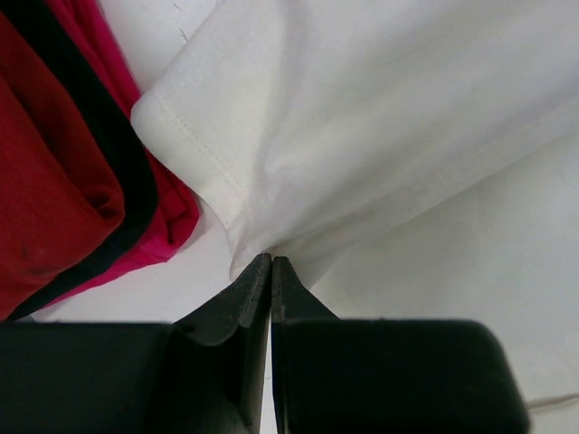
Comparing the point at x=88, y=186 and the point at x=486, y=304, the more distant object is the point at x=486, y=304.
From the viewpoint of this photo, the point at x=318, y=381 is 32 mm away.
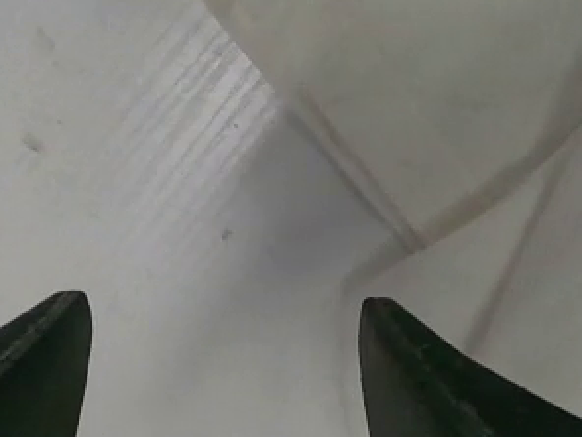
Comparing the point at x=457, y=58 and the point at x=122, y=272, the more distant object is the point at x=122, y=272.
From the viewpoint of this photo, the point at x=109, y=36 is 208 mm away.
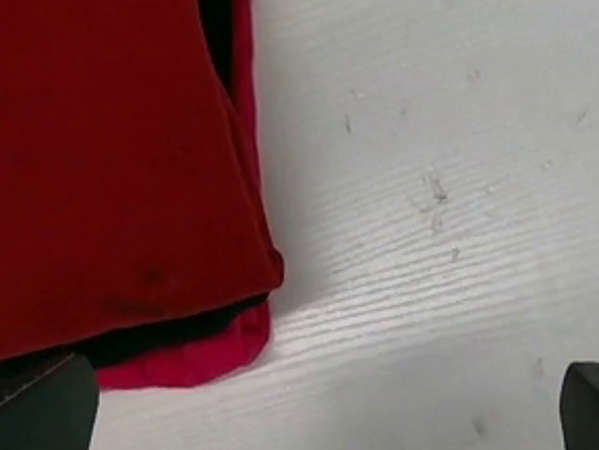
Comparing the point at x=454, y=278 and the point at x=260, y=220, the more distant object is the point at x=454, y=278.
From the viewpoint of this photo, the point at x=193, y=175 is 232 mm away.
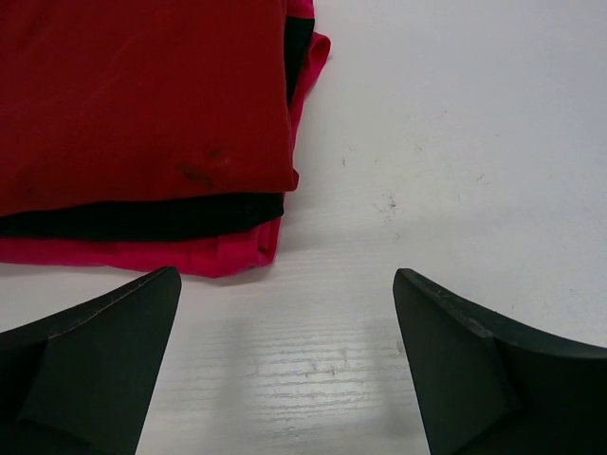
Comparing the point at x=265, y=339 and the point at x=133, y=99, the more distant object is the point at x=265, y=339.
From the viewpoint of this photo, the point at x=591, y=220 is 215 mm away.
